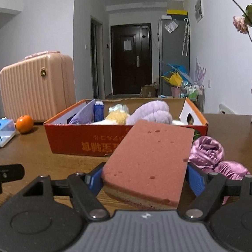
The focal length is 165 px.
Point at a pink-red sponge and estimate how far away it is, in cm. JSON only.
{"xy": [149, 159], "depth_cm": 13.3}
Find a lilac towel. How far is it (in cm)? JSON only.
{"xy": [153, 113], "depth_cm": 28.2}
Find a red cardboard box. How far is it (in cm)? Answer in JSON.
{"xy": [80, 142], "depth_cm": 30.0}
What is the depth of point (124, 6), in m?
3.570
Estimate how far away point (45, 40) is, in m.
2.215
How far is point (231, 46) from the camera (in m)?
1.060
